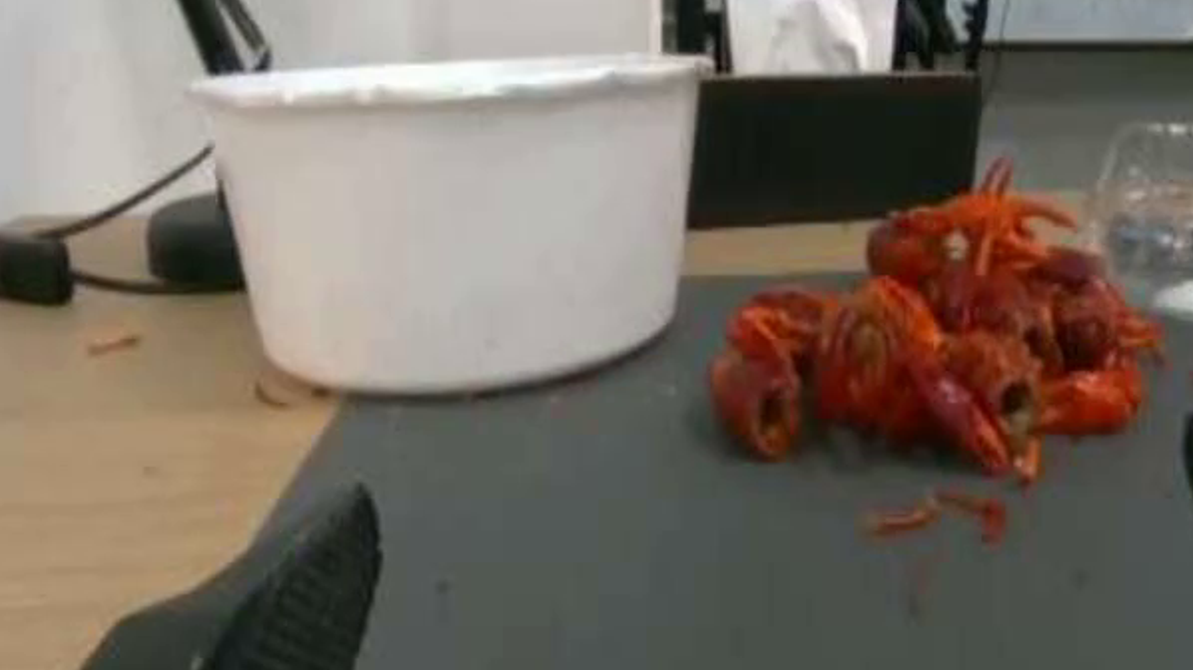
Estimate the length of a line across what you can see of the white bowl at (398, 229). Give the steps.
True size ~ 18.2 cm
Edge pixels: (238, 236), (684, 218)
Size in pixels = sqrt((684 - 238)**2 + (236 - 218)**2) = 446 px
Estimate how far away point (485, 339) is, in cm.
37.3
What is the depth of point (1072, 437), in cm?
34.0
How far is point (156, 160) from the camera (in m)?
0.751
